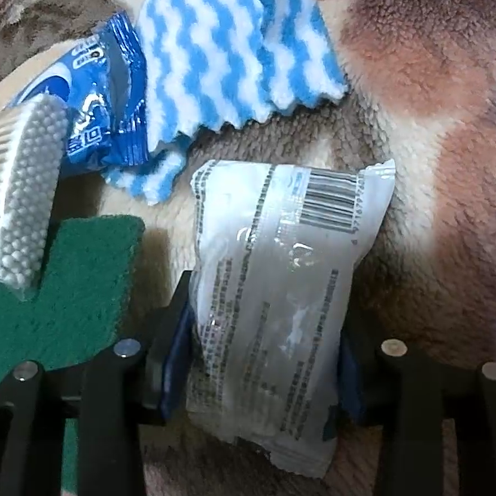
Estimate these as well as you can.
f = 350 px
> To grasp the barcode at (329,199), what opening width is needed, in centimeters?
Probably around 1.4 cm.
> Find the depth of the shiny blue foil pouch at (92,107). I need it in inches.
5.1 in.
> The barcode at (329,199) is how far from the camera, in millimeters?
Roughly 95 mm.
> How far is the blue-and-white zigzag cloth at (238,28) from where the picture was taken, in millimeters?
124 mm from the camera.
